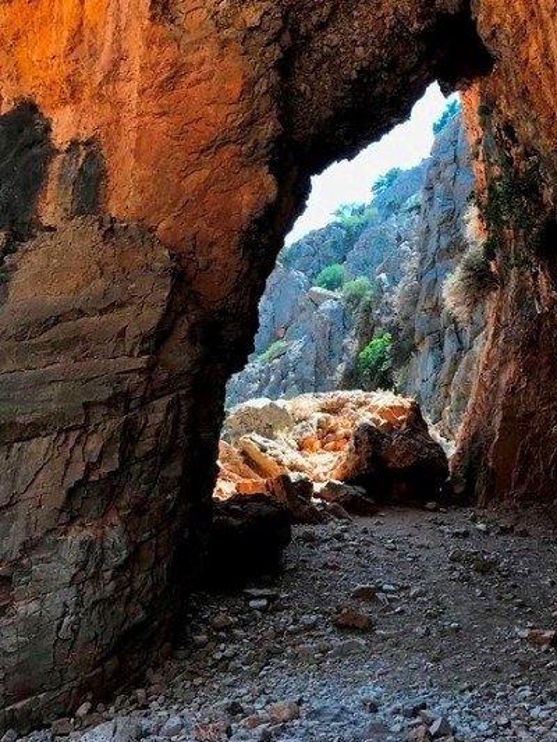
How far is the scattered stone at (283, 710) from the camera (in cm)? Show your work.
Opposite edges: (267, 715), (300, 708)
True size ≈ 23.0 cm
Size in pixels = sqrt((300 - 267)^2 + (715 - 708)^2) = 34 px
Focal length ≈ 740 px
Distance from the camera = focal length * true size / size in pixels = 740 * 23.0 / 34 = 500.6 cm
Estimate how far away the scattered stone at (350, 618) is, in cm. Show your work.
Opposite edges: (334, 617), (373, 624)
True size ≈ 37.7 cm
Size in pixels = sqrt((373 - 334)^2 + (624 - 617)^2) = 40 px
Distance from the camera = focal length * true size / size in pixels = 740 * 37.7 / 40 = 697.5 cm
